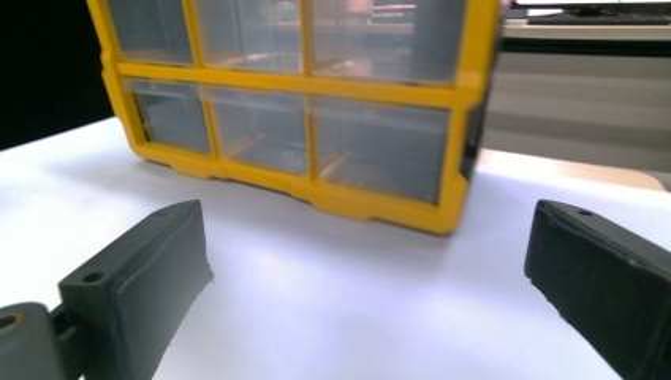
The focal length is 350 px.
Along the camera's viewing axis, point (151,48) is 35.2cm out.
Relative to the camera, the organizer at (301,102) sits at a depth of 28.7cm.
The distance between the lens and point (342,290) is 23.6cm.
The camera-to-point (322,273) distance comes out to 25.1cm.
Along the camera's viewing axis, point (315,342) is 20.0cm out.
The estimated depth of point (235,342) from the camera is 20.1cm.
